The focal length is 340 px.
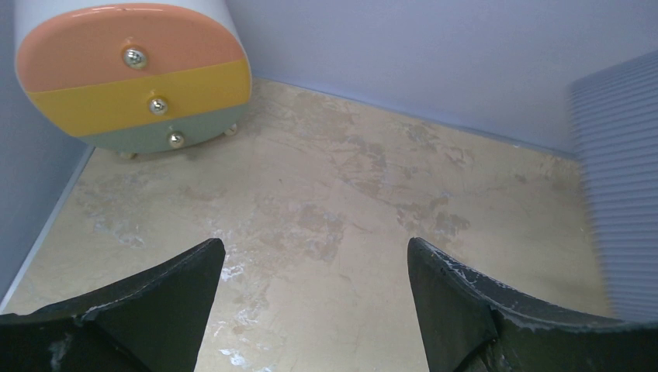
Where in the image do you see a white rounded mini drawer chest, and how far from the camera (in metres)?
[132,70], 0.346 metres

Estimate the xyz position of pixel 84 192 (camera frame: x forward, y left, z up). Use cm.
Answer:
(47.2, 35.6, -0.4)

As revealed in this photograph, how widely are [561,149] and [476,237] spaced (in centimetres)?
28.6

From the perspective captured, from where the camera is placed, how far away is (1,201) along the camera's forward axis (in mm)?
403

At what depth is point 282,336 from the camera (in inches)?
17.49

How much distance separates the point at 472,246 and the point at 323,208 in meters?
0.251

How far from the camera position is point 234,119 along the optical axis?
0.488 metres

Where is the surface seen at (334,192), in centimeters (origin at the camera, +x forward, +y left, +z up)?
(53.8, -0.1, -0.5)

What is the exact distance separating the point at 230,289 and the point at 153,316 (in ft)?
1.295

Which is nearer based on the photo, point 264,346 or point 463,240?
point 264,346

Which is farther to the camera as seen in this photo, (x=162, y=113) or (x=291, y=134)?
(x=291, y=134)

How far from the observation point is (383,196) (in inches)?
21.66

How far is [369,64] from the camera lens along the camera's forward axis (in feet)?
1.802

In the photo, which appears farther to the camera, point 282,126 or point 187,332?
point 282,126

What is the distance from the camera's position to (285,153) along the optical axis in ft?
1.805

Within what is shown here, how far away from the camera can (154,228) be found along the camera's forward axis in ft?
1.540

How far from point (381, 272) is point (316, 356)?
0.148m

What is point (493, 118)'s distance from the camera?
0.614 meters
